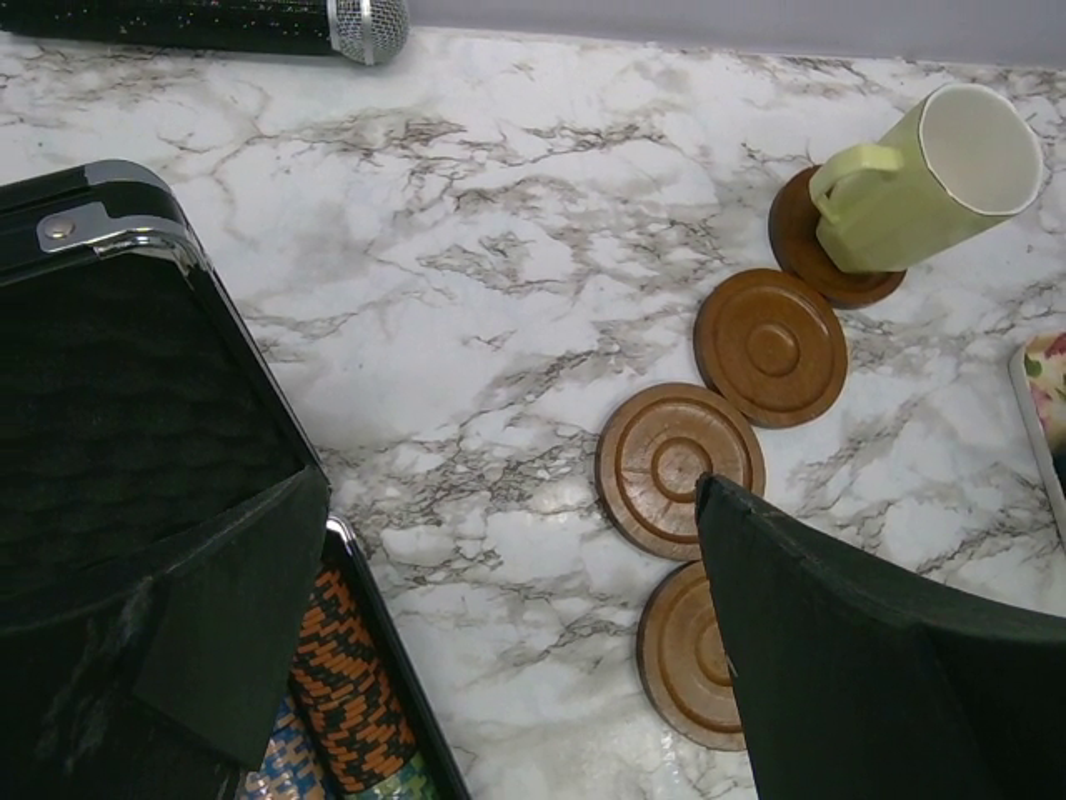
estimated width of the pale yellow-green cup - 3.0 inches
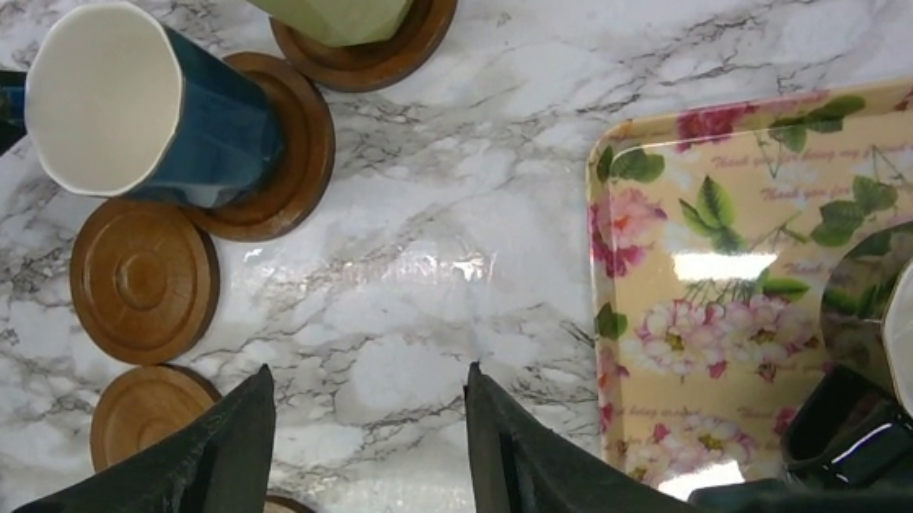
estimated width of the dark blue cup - 3.0 inches
